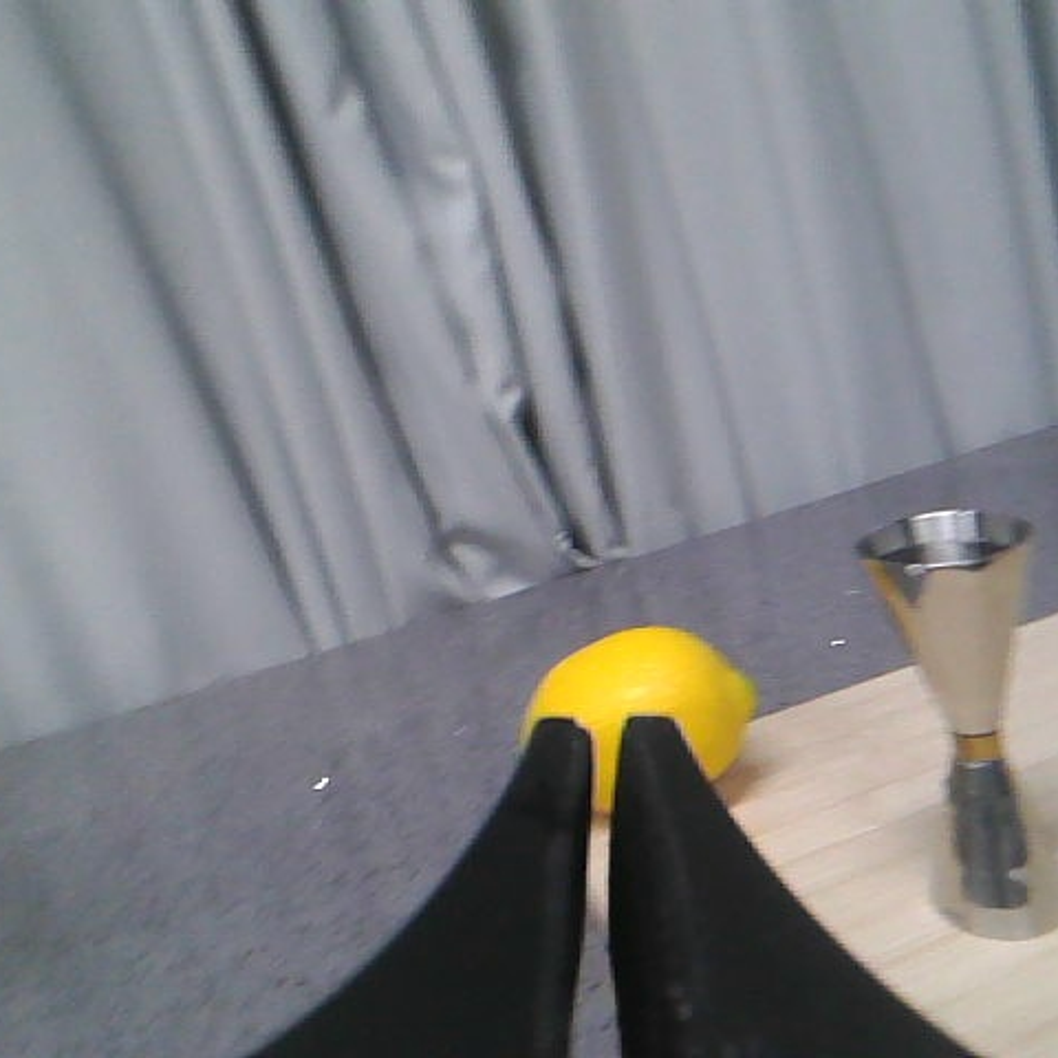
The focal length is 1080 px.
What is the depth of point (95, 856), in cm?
50.7
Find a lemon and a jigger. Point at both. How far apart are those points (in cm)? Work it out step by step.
Lemon: pixel (651, 671), depth ≈ 39.3 cm
Jigger: pixel (944, 567), depth ≈ 28.4 cm
Difference in the image plane ≈ 8.5 cm
Depth difference = 39.3 - 28.4 = 10.9 cm
Distance = √(difference in the image plane² + depth difference²) = √(8.5² + 10.9²) = 13.8 cm
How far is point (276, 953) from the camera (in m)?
0.403
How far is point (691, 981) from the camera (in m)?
0.070
